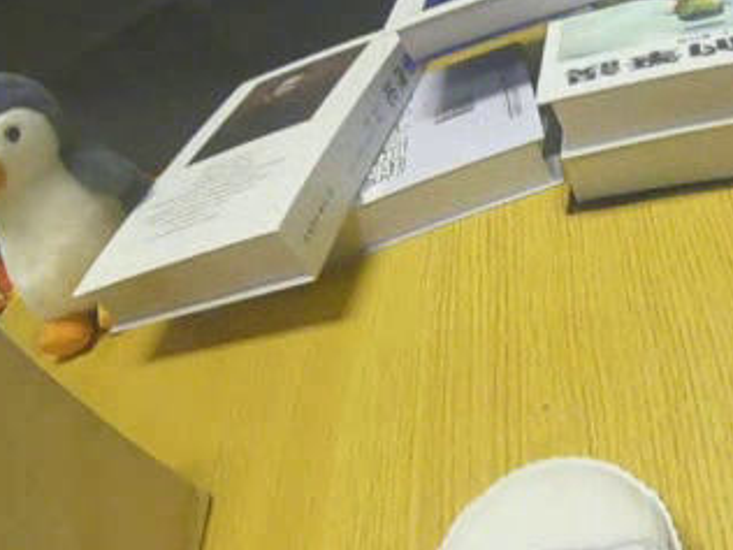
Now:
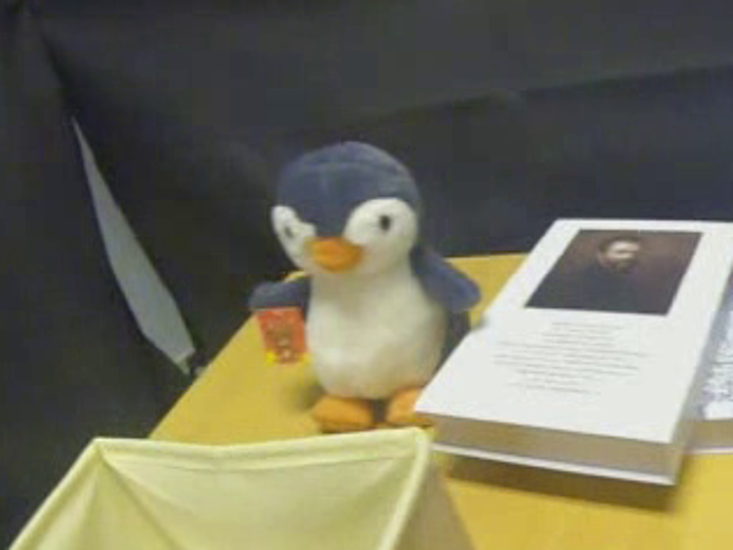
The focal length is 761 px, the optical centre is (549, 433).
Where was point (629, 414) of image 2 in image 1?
[250, 218]
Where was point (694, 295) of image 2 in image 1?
[342, 93]
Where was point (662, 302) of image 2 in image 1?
[309, 111]
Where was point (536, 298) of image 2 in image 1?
[200, 155]
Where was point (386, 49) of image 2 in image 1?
out of view
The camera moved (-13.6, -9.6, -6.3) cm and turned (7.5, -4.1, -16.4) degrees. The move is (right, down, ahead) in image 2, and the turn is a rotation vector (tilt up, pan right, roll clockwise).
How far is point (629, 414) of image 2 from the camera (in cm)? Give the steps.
Match in image 1: (250, 218)
Lens distortion: too large to triangulate
Depth by eye ≈ 43.0 cm
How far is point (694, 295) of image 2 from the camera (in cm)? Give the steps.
Match in image 1: (342, 93)
Lens distortion: too large to triangulate
Depth by eye ≈ 51.9 cm
